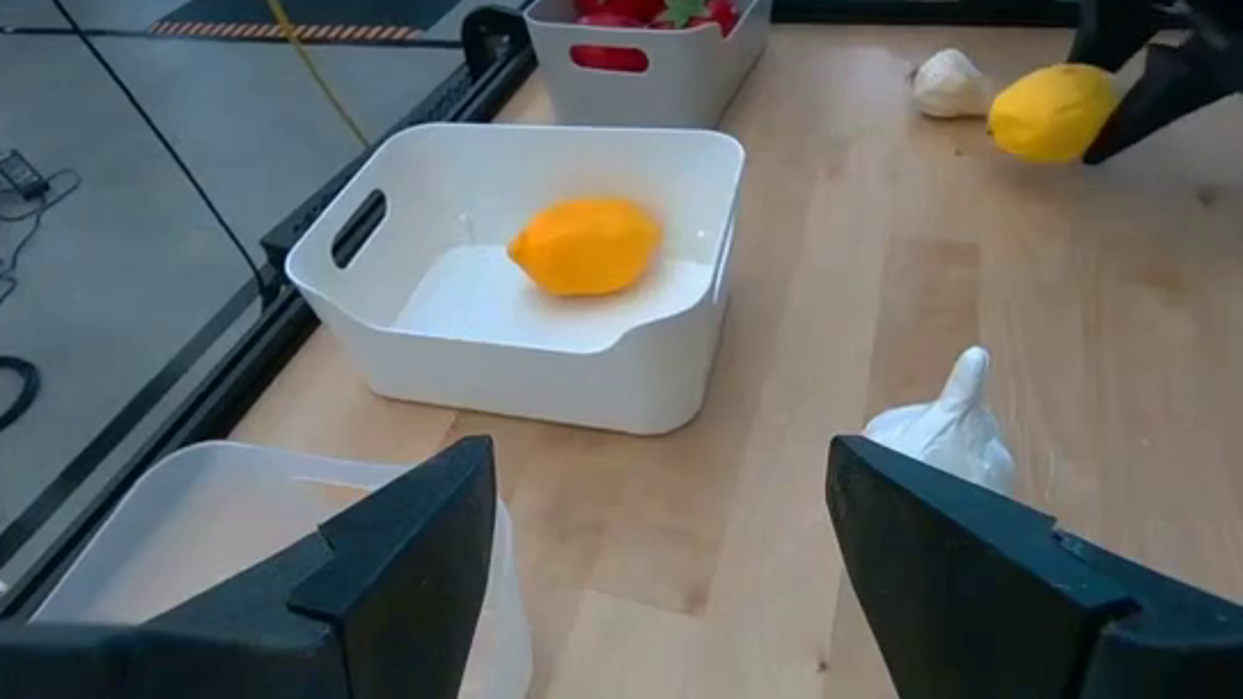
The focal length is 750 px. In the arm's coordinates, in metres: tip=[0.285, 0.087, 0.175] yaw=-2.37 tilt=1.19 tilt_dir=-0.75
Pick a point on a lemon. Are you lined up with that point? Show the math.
Lemon: pixel (1053, 108)
Spot straight below the gripper: below the image
Offset right in the image ≈ 0.228 m
Offset up in the image ≈ 0.324 m
Image right, in the arm's axes = (cos(yaw), sin(yaw)) = (cos(-2.37), sin(-2.37)) = (-0.717, -0.697)
Image up, in the arm's axes = (-sin(yaw), cos(yaw)) = (0.697, -0.717)
Move = offset right × image right + offset up × image up = 0.228 × (-0.717, -0.697) + 0.324 × (0.697, -0.717) = (0.062, -0.391) m
New position = tip + move = (0.285, 0.087) + (0.062, -0.391) = (0.347, -0.304) m
Length of the move = √(0.062² + (-0.391)²) = 0.396 m
Lined up (within 0.02 m)? 0.396 ≥ 0.02, so no
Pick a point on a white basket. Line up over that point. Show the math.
White basket: pixel (436, 292)
Spot straight below the gripper: below the image
Offset right in the image ≈ -0.125 m
Offset up in the image ≈ 0.276 m
Image right, in the arm's axes = (cos(yaw), sin(yaw)) = (cos(-2.37), sin(-2.37)) = (-0.717, -0.697)
Image up, in the arm's axes = (-sin(yaw), cos(yaw)) = (0.697, -0.717)
Move = offset right × image right + offset up × image up = -0.125 × (-0.717, -0.697) + 0.276 × (0.697, -0.717) = (0.282, -0.111) m
New position = tip + move = (0.285, 0.087) + (0.282, -0.111) = (0.567, -0.024) m
Length of the move = √(0.282² + (-0.111)²) = 0.303 m
Lined up to begin with (within 0.02 m)? 0.303 ≥ 0.02, so no
